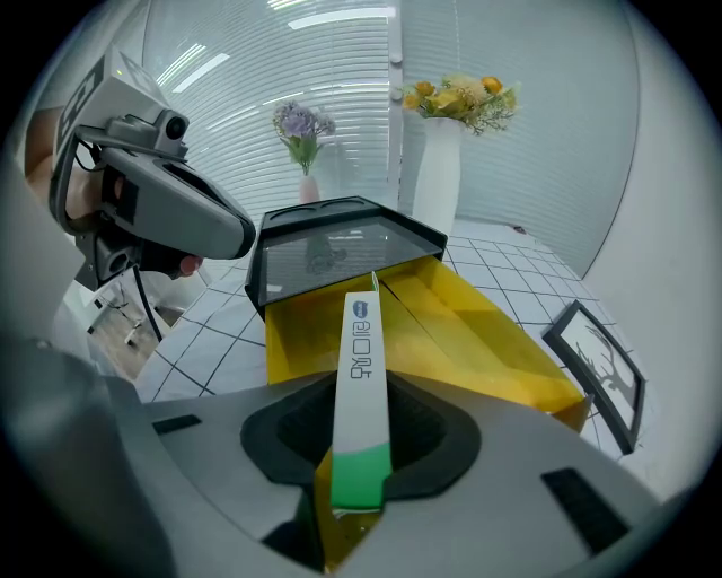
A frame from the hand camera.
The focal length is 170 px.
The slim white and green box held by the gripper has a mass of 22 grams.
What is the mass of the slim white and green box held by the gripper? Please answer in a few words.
22 grams
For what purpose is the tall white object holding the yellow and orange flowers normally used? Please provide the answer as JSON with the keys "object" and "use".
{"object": "vase", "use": "holding and displaying flowers"}
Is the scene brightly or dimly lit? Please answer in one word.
Brightly
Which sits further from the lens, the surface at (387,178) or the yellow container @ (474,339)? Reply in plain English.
The surface at (387,178) is more distant.
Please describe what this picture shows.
A gripper holds a slim white and green box above a yellow container with a dark-rimmed lid on a table with a white grid pattern, with flowers in vases and window blinds behind and a second gripper-like device at the left.
